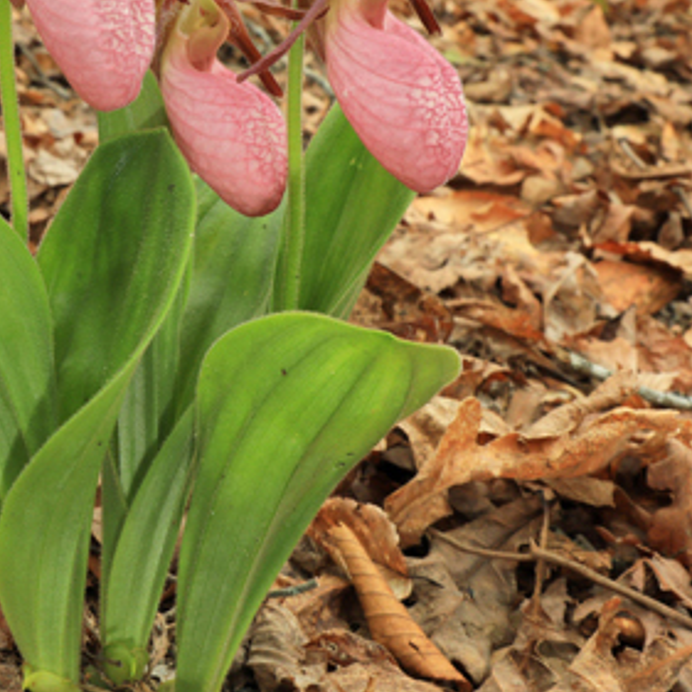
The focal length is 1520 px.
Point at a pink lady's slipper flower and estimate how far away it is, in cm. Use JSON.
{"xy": [380, 40], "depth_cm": 42.0}
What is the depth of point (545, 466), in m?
0.597
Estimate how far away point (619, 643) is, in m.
0.565
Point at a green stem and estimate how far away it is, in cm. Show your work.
Pixel: (294, 190)
Endpoints: (289, 309), (299, 40)
Size in pixels = √((299 − 289)² + (309 − 40)²) = 269 px
True size ≈ 7.9 cm
Depth = focal length × true size / size in pixels = 1520 × 7.9 / 269 = 44.6 cm
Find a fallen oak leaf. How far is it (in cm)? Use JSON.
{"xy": [547, 456], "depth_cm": 59.5}
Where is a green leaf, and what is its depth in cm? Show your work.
Pixel: (97, 373)
Endpoints: (28, 683), (146, 131)
Size in pixels = √((146 − 28)² + (683 − 131)²) = 564 px
True size ≈ 16.9 cm
Depth = focal length × true size / size in pixels = 1520 × 16.9 / 564 = 45.5 cm
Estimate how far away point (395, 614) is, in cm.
56.1
